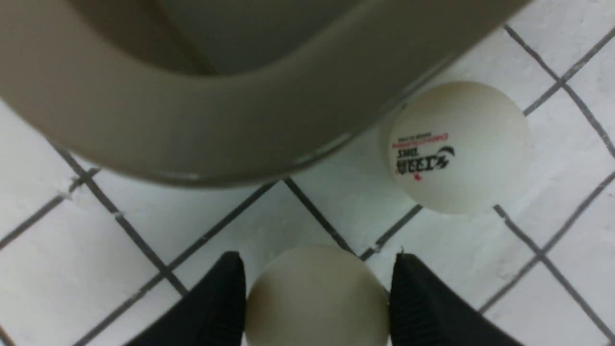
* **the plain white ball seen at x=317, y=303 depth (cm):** 11
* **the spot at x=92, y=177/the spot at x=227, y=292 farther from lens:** spot at x=92, y=177
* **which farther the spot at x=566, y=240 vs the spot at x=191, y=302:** spot at x=566, y=240
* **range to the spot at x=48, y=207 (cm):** 14
